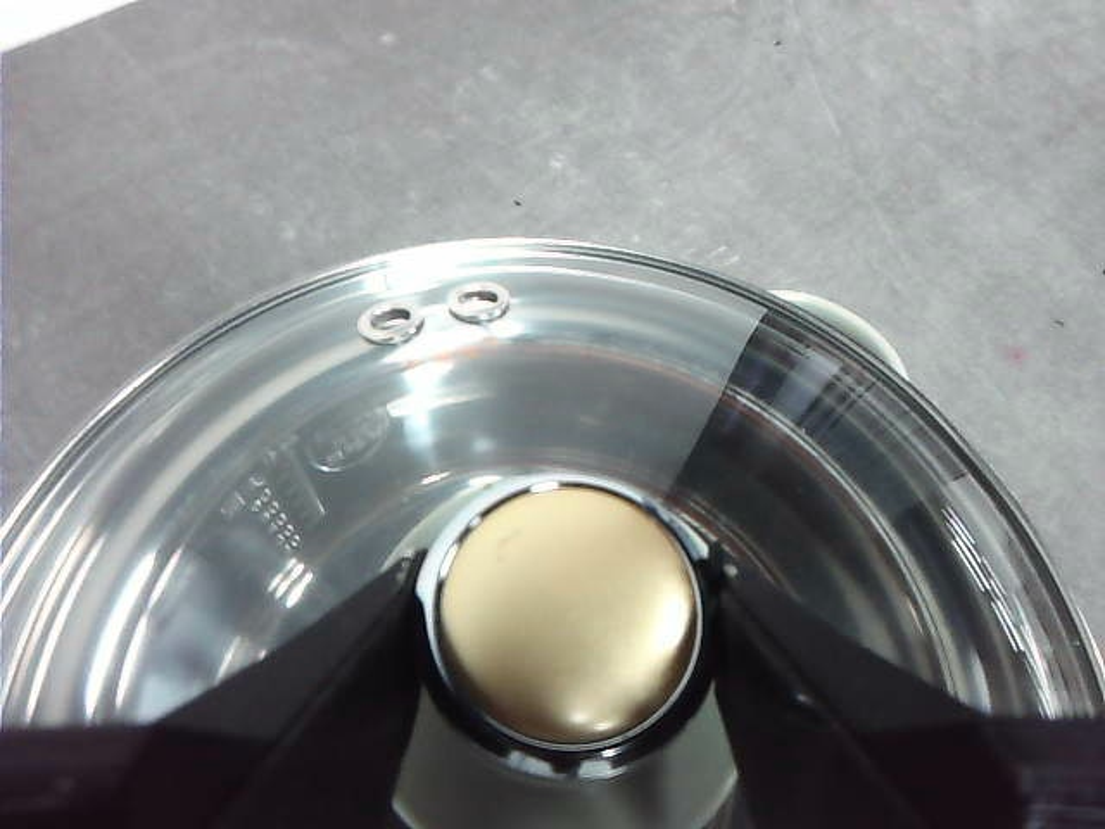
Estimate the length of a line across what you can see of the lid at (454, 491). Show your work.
True size ≈ 19.3 cm
Opposite edges: (31, 491), (1002, 491)
Size in pixels = 1002 − 31 = 971 px
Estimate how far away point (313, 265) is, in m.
0.412
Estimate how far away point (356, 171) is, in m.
0.446
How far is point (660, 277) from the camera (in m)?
0.192
